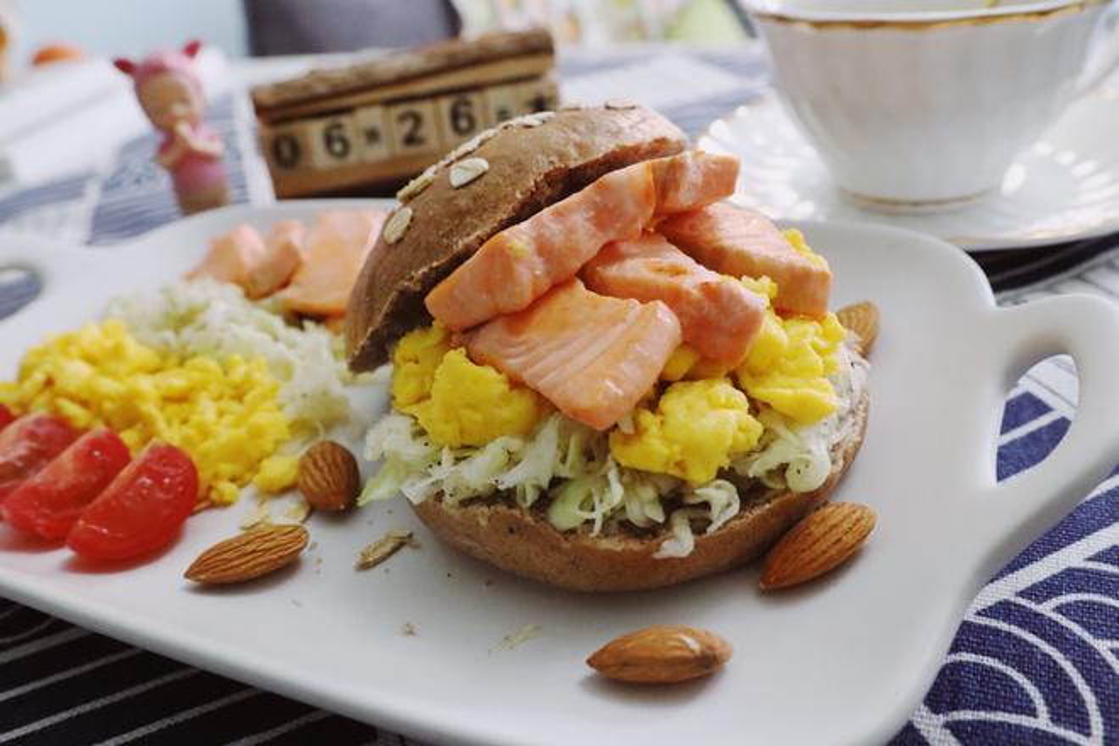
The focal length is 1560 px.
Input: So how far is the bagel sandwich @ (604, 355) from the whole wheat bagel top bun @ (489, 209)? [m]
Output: 0.041 metres
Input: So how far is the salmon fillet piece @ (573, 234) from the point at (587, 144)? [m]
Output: 0.022 metres
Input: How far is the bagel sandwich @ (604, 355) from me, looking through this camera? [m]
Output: 0.276 metres
